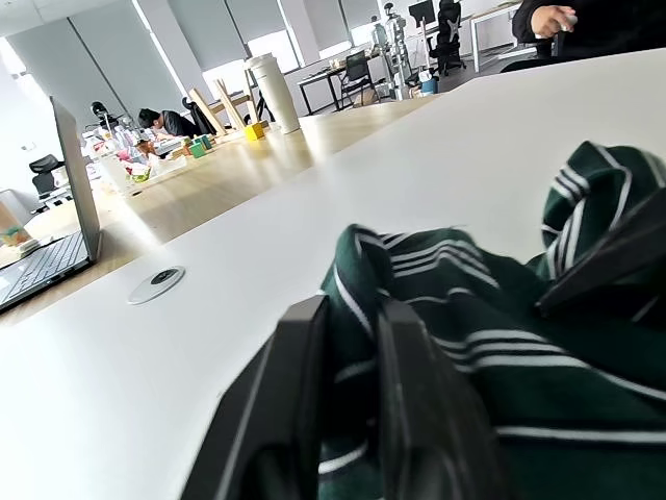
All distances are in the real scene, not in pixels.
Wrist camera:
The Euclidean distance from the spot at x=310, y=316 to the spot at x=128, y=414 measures 15.7 centimeters.
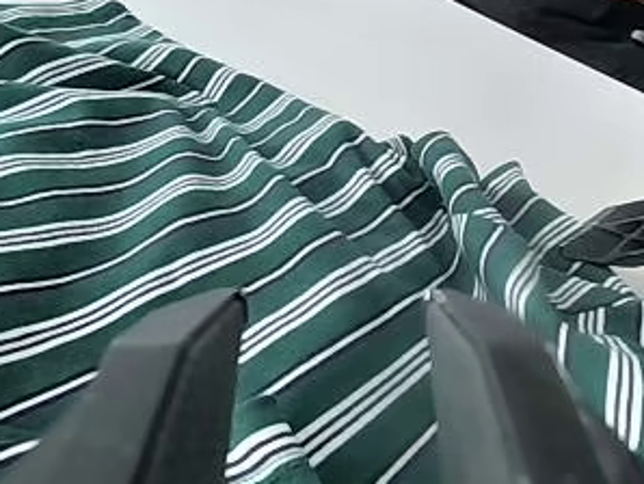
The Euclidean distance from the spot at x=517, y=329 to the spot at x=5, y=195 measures 18.1 centimeters.
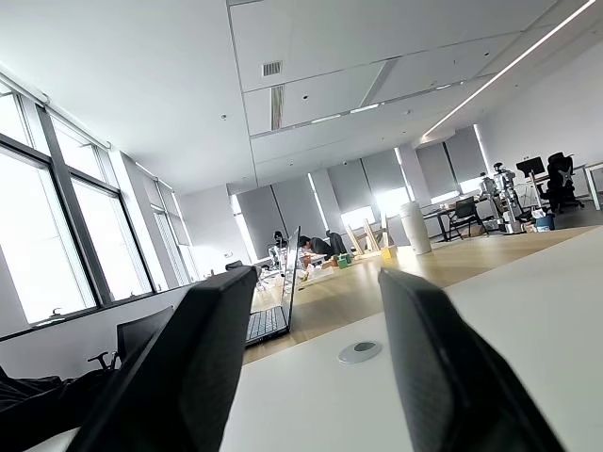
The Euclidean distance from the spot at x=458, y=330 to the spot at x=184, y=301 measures 6.2 centimeters.
